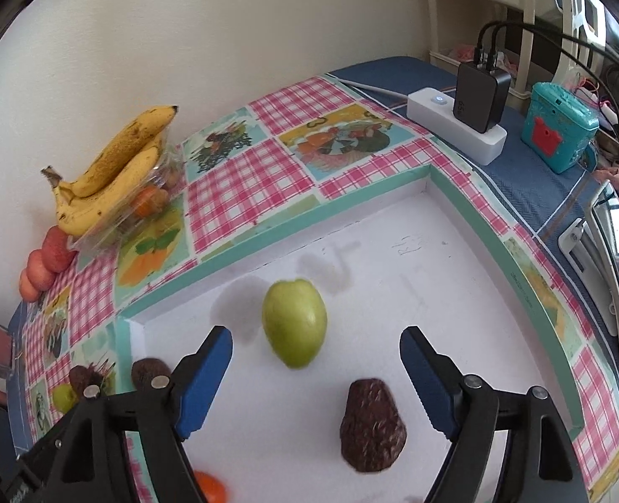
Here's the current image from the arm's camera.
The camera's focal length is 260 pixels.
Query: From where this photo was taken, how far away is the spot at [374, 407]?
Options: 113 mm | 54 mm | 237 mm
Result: 113 mm
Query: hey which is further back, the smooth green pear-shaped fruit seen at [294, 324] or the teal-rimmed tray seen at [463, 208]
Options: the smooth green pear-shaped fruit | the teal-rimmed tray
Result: the teal-rimmed tray
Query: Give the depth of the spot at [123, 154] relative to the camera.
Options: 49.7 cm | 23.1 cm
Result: 23.1 cm
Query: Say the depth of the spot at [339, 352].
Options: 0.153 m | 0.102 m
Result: 0.153 m
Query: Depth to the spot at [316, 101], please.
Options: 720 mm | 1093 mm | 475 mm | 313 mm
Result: 313 mm
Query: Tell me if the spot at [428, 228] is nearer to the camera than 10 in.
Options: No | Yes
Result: Yes
